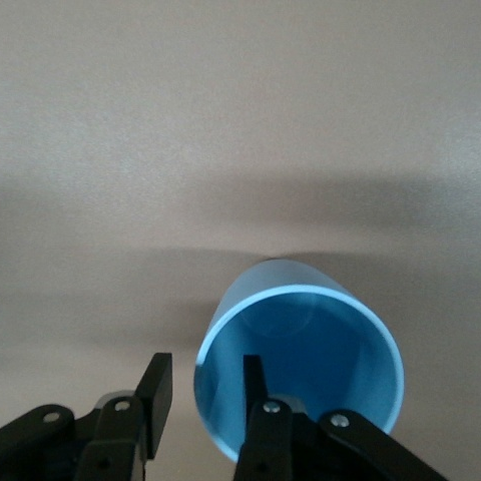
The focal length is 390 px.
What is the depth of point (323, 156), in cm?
23.0
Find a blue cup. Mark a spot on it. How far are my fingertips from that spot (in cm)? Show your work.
Where the fingertips would meet: pixel (206, 391), depth ≈ 16.4 cm
Blue cup: pixel (326, 350), depth ≈ 21.3 cm
Forward = object depth − fingertip depth = 21.3 − 16.4 = 4.9 cm
Right of the fingertips ≈ 6.3 cm
Down from the fingertips ≈ -0.4 cm
Distance = √(forward² + right² + down²) = √(4.9² + 6.3² + (-0.4)²) = 8.0 cm
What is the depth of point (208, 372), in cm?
15.7
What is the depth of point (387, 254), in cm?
23.9
